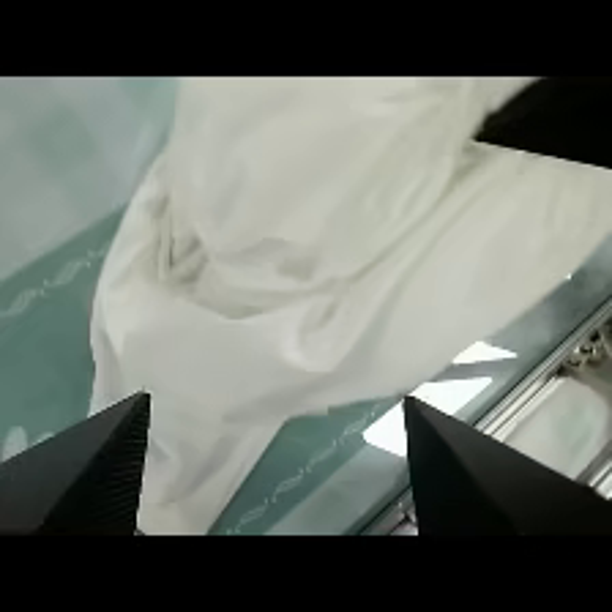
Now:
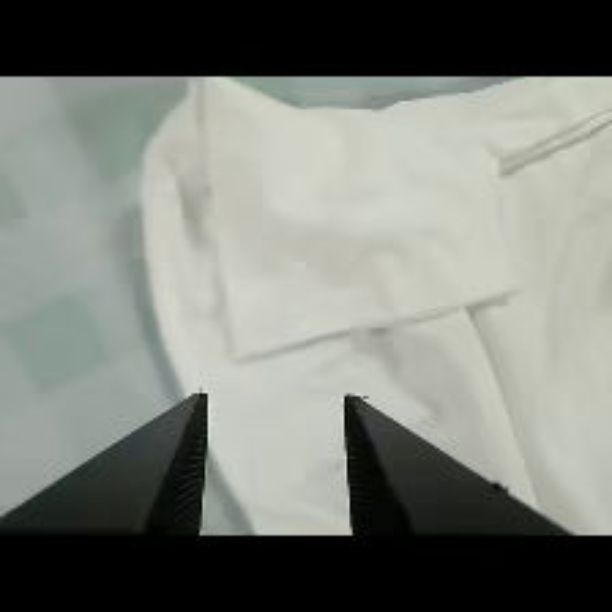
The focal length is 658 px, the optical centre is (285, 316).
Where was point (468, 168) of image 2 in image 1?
out of view
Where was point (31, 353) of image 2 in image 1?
out of view
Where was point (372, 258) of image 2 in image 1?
out of view
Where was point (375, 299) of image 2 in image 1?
out of view
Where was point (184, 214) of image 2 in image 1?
out of view
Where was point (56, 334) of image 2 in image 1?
out of view
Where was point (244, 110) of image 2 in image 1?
out of view
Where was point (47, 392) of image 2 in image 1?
out of view
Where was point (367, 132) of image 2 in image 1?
out of view
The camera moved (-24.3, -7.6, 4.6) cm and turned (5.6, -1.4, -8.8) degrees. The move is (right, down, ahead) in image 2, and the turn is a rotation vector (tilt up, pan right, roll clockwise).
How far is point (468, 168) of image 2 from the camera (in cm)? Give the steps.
Match in image 1: out of view, so can't triangulate
Estimated depth ≈ 38.2 cm
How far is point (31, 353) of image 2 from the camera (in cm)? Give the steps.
Match in image 1: out of view, so can't triangulate
Estimated depth ≈ 29.7 cm
